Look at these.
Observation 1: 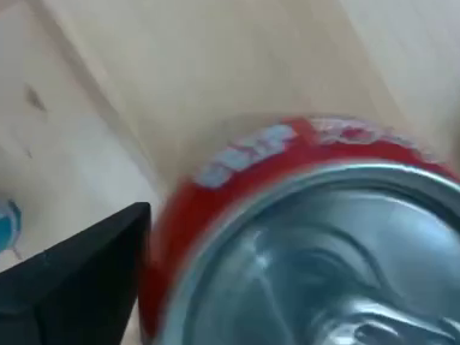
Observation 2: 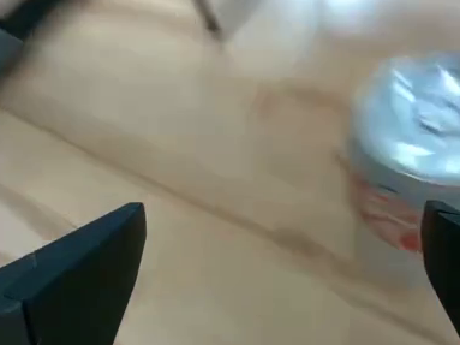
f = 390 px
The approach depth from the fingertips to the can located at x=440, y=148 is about 2.3 cm.
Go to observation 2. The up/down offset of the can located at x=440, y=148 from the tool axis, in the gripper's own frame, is 1.5 cm up.
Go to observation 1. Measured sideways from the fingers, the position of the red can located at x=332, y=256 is 0.4 cm to the right.
